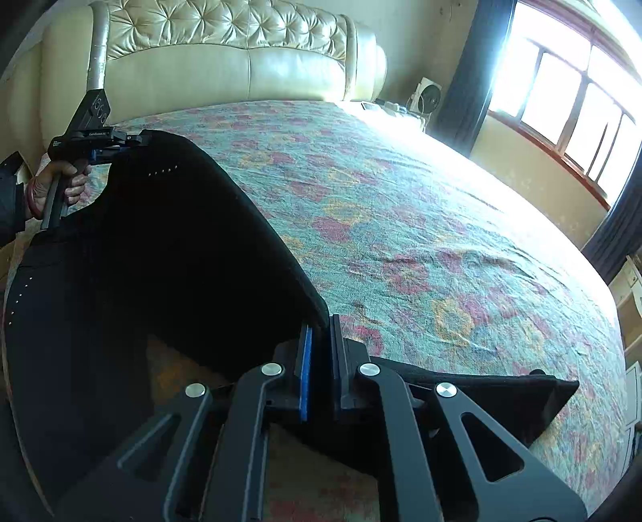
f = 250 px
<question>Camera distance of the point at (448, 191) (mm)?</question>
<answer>Estimated at 632 millimeters.</answer>
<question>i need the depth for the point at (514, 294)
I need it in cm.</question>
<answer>I'd say 37.6 centimeters.</answer>
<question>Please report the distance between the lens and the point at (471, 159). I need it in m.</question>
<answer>Roughly 2.280 meters.</answer>
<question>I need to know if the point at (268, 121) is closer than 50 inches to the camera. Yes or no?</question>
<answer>Yes.</answer>
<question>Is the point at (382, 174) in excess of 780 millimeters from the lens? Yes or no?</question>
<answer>No.</answer>
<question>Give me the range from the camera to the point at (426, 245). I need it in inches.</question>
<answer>Approximately 16.1 inches.</answer>
